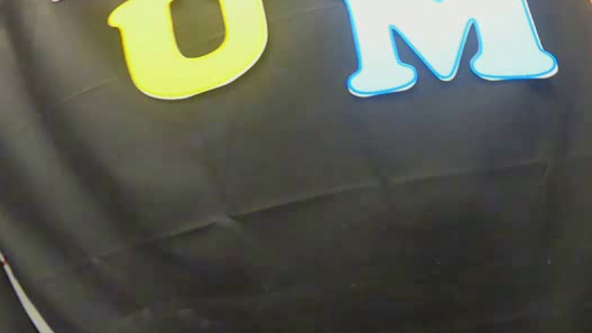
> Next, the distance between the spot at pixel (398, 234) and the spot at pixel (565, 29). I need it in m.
0.553 m.
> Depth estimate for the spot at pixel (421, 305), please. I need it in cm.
65.4 cm.
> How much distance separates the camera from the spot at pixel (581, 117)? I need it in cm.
51.7 cm.
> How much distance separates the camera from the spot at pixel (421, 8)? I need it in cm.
54.1 cm.
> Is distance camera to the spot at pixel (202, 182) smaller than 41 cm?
No.
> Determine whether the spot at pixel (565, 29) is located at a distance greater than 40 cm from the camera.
Yes.
